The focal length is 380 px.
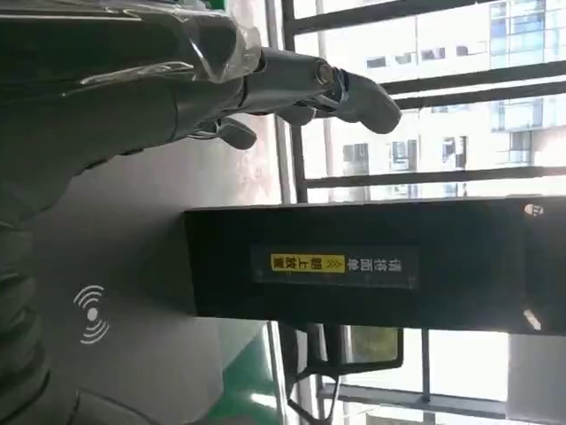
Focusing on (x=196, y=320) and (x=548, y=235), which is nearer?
(x=548, y=235)

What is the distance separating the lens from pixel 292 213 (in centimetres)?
46.4

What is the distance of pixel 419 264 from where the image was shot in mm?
417

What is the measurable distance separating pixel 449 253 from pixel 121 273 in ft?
1.16

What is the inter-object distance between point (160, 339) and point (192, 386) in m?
0.10

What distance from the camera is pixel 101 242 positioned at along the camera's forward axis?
389mm

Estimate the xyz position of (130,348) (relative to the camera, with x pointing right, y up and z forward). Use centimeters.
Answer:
(-16.3, -14.6, 41.5)

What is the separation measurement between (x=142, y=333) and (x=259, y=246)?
166 millimetres

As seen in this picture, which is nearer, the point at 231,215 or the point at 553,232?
the point at 553,232

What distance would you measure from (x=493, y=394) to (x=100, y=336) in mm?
2863

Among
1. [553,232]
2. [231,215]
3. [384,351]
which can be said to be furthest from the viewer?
[384,351]

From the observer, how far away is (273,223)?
0.47 m

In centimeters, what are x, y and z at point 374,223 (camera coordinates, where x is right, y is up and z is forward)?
(10.6, -1.3, 43.2)

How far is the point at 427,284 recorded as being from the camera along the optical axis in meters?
0.42

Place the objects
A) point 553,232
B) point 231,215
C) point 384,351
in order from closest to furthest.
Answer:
point 553,232, point 231,215, point 384,351

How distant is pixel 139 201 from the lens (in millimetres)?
448

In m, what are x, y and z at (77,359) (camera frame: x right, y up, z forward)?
(-0.183, -0.131, 0.345)

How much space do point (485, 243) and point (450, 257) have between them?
39mm

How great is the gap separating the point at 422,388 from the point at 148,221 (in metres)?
2.76

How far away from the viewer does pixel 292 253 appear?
0.47 m

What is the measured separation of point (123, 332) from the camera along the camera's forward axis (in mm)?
407

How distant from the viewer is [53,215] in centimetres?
33.7

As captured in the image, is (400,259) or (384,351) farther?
(384,351)
